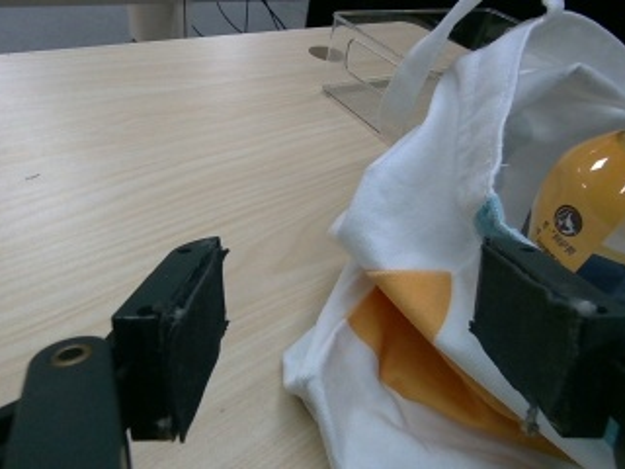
### Camera-to-surface at (x=75, y=172) range?
about 29.5 centimeters

### How far do you reckon the surface at (x=198, y=235) is from the surface at (x=446, y=389)?
about 17.0 centimeters

### Ranking the surface at (x=446, y=389) and the surface at (x=522, y=88) by distance from the camera, which comes out farther?
the surface at (x=522, y=88)

### Camera-to-surface at (x=116, y=225) range?
about 26.6 centimeters

### Can you tell me which is farther away, the surface at (x=198, y=235) or the surface at (x=297, y=24)?
the surface at (x=297, y=24)

### How far is the surface at (x=116, y=225) located from the surface at (x=522, y=88)?
about 25.9 centimeters

